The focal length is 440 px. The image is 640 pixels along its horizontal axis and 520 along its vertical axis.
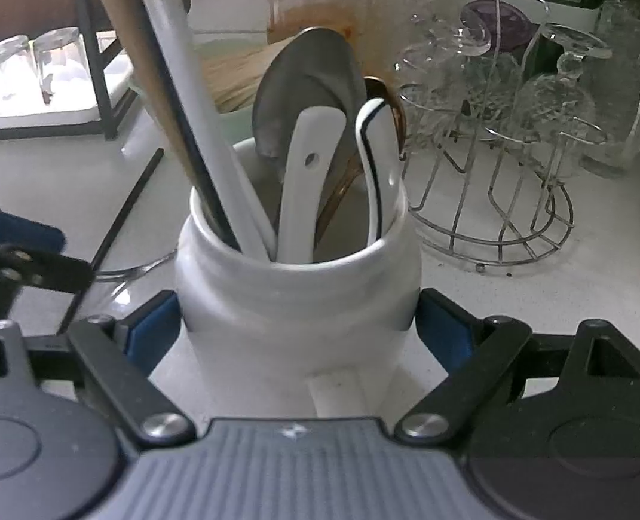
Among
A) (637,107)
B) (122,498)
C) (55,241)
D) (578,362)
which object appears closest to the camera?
(122,498)

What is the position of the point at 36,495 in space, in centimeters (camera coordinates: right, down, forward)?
(-3.3, 3.0, 4.0)

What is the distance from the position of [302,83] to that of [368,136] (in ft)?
0.064

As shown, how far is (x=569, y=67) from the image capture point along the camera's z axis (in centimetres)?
26.8

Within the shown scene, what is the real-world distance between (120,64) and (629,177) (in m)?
0.579

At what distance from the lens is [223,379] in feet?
0.415

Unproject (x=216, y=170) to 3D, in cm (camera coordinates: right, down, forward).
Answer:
(-2.1, -1.8, 8.5)

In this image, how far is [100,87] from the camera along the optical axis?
32.8 cm

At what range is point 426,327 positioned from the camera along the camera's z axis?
0.123 m

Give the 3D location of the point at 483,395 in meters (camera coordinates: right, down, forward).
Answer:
(0.027, 0.023, 0.068)

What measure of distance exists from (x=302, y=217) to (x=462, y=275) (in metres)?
0.197

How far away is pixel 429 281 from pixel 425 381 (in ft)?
0.234

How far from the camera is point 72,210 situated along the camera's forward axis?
0.977 ft

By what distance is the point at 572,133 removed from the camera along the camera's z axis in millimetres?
284

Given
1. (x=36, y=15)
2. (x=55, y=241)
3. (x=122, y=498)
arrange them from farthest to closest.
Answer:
(x=36, y=15) > (x=55, y=241) > (x=122, y=498)

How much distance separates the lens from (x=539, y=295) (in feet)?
0.859

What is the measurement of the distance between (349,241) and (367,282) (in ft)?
0.053

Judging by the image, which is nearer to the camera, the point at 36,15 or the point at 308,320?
the point at 308,320

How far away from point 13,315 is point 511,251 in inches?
13.01

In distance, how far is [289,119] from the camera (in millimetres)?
97

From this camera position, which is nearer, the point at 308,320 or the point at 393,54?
the point at 308,320

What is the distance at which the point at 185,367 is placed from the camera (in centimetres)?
21.9

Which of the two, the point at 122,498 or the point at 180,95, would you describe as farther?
the point at 180,95
